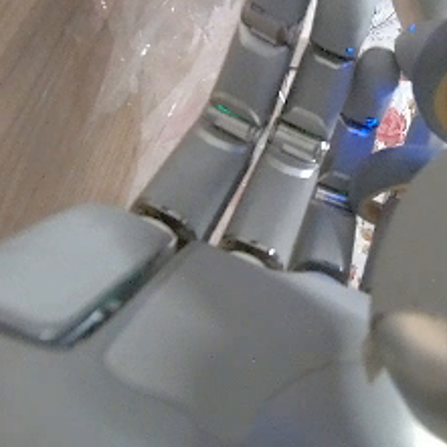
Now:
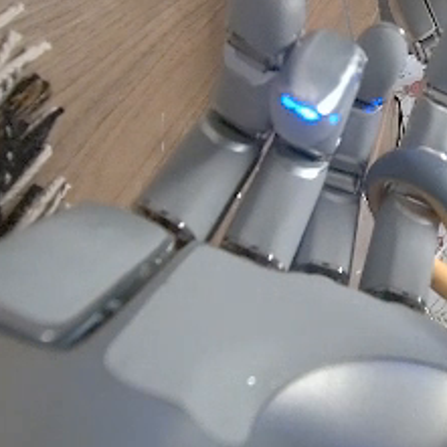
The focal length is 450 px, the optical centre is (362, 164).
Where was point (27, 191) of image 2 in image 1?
out of view
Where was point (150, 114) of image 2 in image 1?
out of view
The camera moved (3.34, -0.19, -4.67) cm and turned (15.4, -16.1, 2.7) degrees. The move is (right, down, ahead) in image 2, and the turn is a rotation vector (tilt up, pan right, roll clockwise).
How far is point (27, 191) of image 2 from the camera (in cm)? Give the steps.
In image 1: out of view, so can't triangulate
Estimated depth ≈ 20.1 cm
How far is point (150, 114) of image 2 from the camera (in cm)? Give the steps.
In image 1: out of view, so can't triangulate
Estimated depth ≈ 27.8 cm
